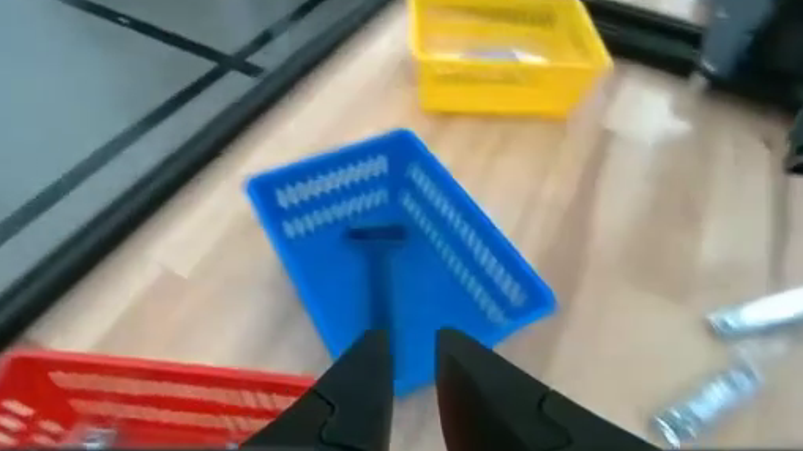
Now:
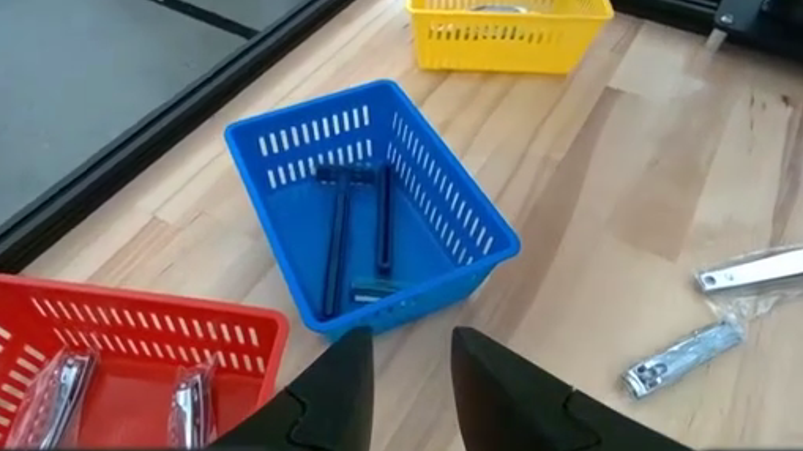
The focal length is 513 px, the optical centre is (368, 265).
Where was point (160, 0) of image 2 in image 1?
[124, 22]
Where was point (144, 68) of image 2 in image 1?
[107, 90]
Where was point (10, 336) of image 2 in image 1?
[30, 411]
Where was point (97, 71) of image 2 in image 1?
[57, 93]
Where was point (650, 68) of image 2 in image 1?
[641, 111]
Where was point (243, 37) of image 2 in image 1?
[216, 62]
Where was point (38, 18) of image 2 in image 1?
out of view
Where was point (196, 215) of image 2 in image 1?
[210, 267]
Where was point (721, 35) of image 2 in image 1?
[705, 81]
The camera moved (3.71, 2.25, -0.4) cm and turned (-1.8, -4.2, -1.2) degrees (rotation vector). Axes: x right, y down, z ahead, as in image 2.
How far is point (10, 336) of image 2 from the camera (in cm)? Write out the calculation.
In image 1: (30, 411)
Lens distortion: small
With the camera's turn undone = (30, 411) rotated by (1.8, 4.2, 1.2) degrees = (81, 381)
Disparity in x = 81 - 10 = 71 px
Pixels from centre = 81 - 368 = -287 px
Depth = (focal length · move right - pixels from centre · move ahead) / disparity = (513 · 3.71 - (-287) · (-0.4)) / 71 = (1903.23 - 114.8) / 71 = 1788.43 / 71 = 25.2 cm
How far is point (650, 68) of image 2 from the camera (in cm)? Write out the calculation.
In image 1: (641, 111)
Lens distortion: small
With the camera's turn undone = (641, 111) rotated by (1.8, 4.2, 1.2) degrees = (698, 93)
Disparity in x = 698 - 650 = 48 px
Pixels from centre = 698 - 368 = 330 px
Depth = (focal length · move right - pixels from centre · move ahead) / disparity = (513 · 3.71 - 330 · (-0.4)) / 48 = (1903.23 - (-132)) / 48 = 2035.23 / 48 = 42.4 cm
